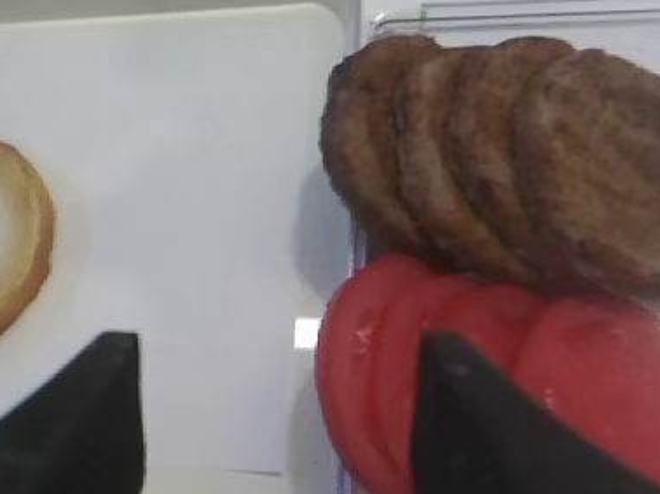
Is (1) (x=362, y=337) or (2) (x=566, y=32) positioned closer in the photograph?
(1) (x=362, y=337)

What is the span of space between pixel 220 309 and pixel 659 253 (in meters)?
0.16

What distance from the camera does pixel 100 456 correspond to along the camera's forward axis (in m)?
0.10

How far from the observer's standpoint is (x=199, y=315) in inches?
13.37

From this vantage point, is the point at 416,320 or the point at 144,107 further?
the point at 144,107

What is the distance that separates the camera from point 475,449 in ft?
0.30

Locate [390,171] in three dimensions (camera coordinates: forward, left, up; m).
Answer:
(0.288, -0.020, 0.025)

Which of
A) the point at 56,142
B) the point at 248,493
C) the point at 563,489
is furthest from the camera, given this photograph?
the point at 56,142

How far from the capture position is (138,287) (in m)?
0.35

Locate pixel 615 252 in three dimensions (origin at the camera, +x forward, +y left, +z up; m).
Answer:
(0.275, -0.089, -0.001)

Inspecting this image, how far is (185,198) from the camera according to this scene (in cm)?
36.0

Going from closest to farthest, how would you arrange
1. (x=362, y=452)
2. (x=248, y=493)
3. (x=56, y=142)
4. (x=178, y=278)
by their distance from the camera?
(x=362, y=452), (x=248, y=493), (x=178, y=278), (x=56, y=142)

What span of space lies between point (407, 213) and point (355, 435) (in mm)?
76

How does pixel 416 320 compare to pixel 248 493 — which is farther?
pixel 248 493

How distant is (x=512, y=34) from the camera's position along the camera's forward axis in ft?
1.20

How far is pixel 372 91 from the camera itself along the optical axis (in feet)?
0.96

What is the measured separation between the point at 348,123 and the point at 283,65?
10.7cm

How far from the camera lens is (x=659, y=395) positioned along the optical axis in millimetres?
289

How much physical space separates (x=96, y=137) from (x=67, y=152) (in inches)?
0.59

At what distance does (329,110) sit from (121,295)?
0.12 meters

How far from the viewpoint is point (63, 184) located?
37.1cm

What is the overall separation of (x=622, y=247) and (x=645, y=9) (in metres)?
0.09

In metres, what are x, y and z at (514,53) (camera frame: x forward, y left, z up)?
(0.295, -0.063, 0.067)
